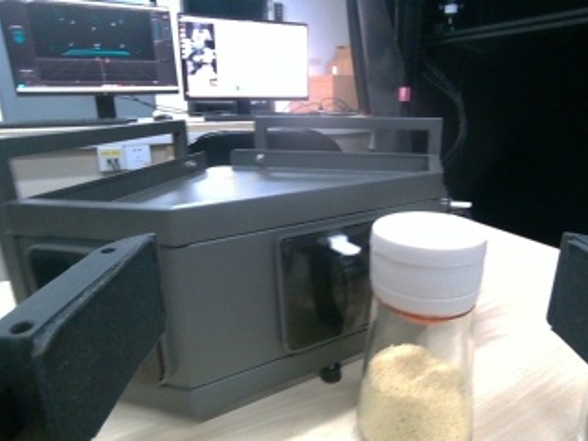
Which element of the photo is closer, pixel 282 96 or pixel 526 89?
pixel 526 89

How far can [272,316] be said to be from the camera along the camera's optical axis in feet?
0.777

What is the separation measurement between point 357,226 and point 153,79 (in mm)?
1777

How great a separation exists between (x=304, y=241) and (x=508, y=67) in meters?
1.458

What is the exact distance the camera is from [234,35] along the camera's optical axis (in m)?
1.814

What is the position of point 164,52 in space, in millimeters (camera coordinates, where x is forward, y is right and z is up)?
(1771, -563, 734)

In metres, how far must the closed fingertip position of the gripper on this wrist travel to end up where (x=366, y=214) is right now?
0.139

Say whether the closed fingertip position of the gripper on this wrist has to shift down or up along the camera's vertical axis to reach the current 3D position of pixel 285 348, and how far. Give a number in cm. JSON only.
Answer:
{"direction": "down", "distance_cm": 7.0}

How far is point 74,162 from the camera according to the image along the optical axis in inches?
56.34

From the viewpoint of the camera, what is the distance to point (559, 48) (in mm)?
1185

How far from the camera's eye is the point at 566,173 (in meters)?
1.222

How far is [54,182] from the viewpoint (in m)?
1.418

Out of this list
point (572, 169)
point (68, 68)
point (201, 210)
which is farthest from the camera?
point (68, 68)

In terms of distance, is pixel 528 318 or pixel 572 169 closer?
pixel 528 318

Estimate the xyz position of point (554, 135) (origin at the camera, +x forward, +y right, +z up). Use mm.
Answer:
(1242, 842, 277)

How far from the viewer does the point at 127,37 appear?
5.571 feet

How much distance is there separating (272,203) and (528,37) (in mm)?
1374

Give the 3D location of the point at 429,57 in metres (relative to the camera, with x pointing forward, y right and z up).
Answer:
(1.560, 0.538, 0.648)

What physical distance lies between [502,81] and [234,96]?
3.740ft

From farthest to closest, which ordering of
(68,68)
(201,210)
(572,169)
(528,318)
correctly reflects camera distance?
(68,68) → (572,169) → (528,318) → (201,210)

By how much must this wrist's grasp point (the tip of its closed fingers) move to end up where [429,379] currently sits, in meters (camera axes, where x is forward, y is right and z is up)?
(0.072, 0.048, -0.067)

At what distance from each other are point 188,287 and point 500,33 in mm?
1433

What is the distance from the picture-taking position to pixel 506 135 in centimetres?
140.4

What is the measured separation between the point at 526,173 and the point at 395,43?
68.7cm

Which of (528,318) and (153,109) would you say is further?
(153,109)

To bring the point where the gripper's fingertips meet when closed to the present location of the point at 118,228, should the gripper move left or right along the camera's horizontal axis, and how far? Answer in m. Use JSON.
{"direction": "left", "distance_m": 0.106}

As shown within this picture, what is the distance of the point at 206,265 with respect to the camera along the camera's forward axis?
0.209m
